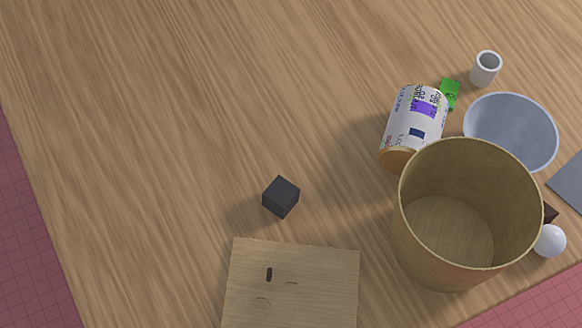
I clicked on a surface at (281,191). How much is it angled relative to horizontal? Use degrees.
0
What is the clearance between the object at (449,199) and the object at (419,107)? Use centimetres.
1.2
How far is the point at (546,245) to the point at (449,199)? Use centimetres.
13.5
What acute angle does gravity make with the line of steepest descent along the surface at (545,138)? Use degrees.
23
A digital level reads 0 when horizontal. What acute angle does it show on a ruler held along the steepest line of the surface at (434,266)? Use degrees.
84
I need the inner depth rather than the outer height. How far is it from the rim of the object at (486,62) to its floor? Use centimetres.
3.6
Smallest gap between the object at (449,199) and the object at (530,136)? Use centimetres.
2.2
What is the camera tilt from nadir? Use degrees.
28
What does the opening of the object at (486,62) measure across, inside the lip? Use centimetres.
3.0
